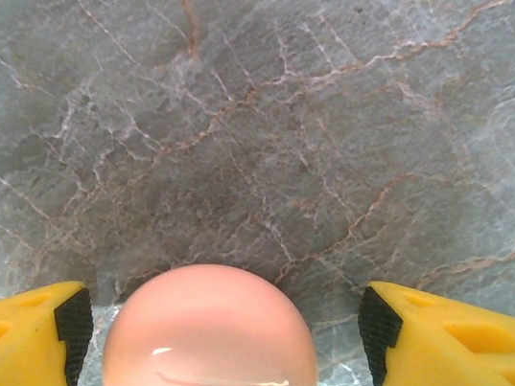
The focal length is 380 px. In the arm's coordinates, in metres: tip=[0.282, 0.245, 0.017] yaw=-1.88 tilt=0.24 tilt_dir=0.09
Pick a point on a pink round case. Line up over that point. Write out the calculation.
Pink round case: at (210, 337)
Going straight down, the gripper lands at: (224, 298)
Gap right in the image: about -0.001 m
Gap up in the image: about 0.004 m
Image right, in the arm's axes = (cos(yaw), sin(yaw)) = (cos(-1.88), sin(-1.88)) = (-0.304, -0.953)
Image up, in the arm's axes = (-sin(yaw), cos(yaw)) = (0.953, -0.304)
Move = gap right * image right + gap up * image up = -0.001 * (-0.304, -0.953) + 0.004 * (0.953, -0.304) = (0.004, 0.000) m
Target = tip + move = (0.282, 0.245) + (0.004, 0.000) = (0.286, 0.245) m
Length of the move = sqrt(0.004^2 + 0.000^2) = 0.004 m
Lined up before moving (within 0.02 m)? 0.004 < 0.02, so yes
